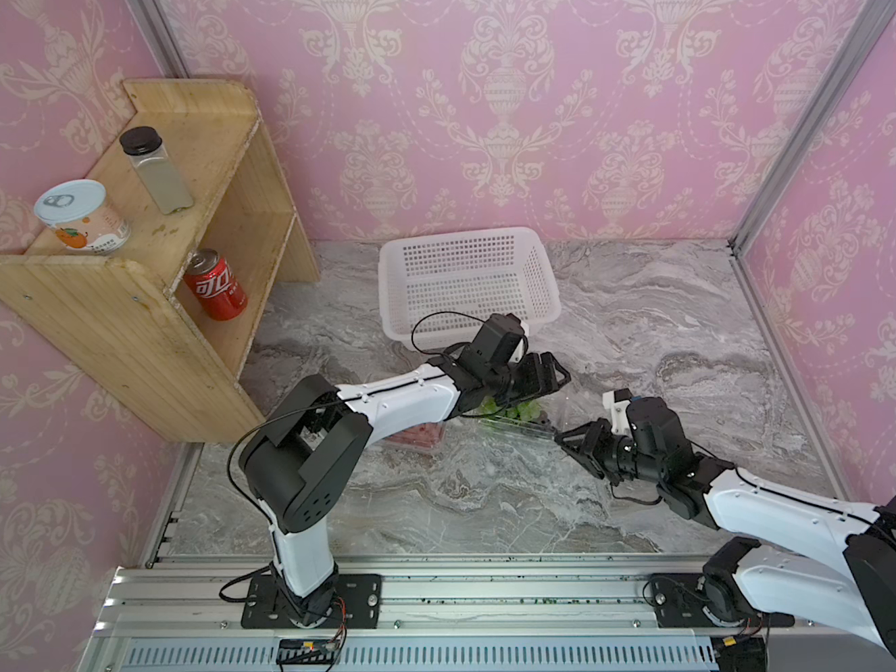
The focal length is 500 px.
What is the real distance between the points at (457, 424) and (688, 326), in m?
0.54
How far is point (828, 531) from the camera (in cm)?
47.9
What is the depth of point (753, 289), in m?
1.20
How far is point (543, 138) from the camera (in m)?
1.04
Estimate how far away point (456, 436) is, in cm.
92.2
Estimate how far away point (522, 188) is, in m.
1.14
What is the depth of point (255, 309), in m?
0.84
